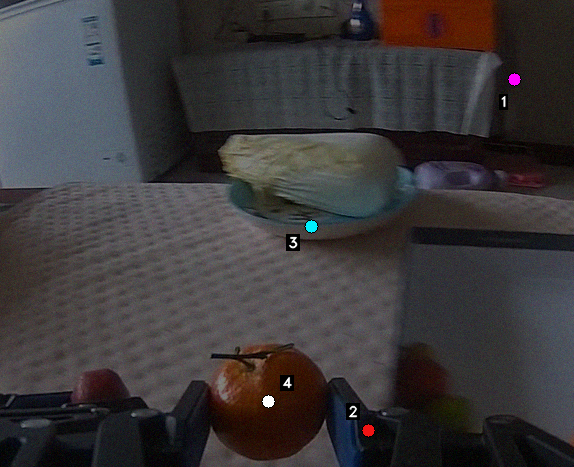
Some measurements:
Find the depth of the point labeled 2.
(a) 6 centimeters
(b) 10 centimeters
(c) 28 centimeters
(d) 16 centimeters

(b) 10 centimeters

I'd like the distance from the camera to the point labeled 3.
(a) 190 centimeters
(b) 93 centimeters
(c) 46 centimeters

(c) 46 centimeters

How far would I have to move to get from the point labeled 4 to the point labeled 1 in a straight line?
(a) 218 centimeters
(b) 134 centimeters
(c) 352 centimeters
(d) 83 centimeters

(a) 218 centimeters

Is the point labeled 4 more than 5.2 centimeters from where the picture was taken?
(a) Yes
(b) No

(a) Yes

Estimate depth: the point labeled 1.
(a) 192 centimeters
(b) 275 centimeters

(a) 192 centimeters

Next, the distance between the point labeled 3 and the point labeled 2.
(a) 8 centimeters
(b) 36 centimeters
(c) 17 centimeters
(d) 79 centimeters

(b) 36 centimeters

